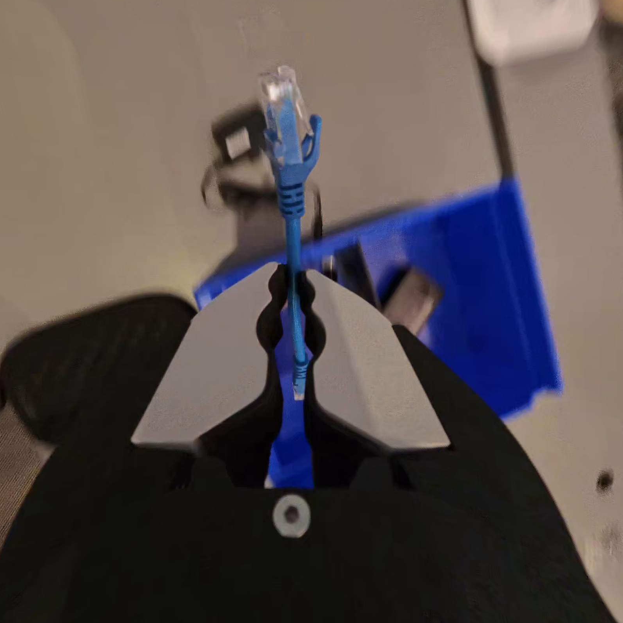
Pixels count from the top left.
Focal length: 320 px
Q: depth of the point at <620, 208> relative to the point at <120, 175>, how much more
Give it in cm. Roughly is fine.
A: 16 centimeters
Q: Estimate the distance that separates the point at <580, 85> and the point at <600, 305>. Give it in cm. Roughly is fine.
A: 28 centimeters
Q: Tell me: the point at <580, 85> or the point at <601, 371>, which is nearer the camera?
A: the point at <580, 85>
